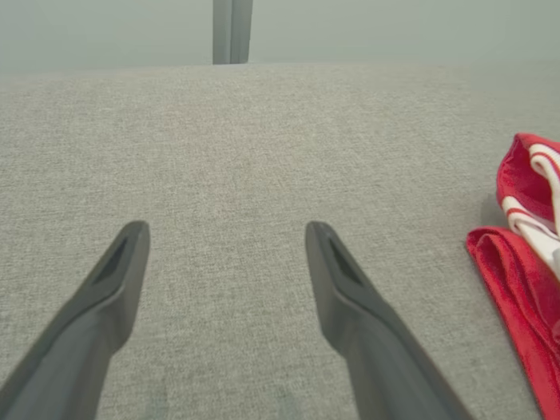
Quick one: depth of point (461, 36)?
83.8 cm
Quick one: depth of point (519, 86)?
40.6 cm
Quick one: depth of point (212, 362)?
15.3 cm
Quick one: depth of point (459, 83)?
39.4 cm
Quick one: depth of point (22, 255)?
17.3 cm
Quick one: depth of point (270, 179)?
24.0 cm
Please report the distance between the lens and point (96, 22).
59.8 cm
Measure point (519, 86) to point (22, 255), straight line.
44.6 cm
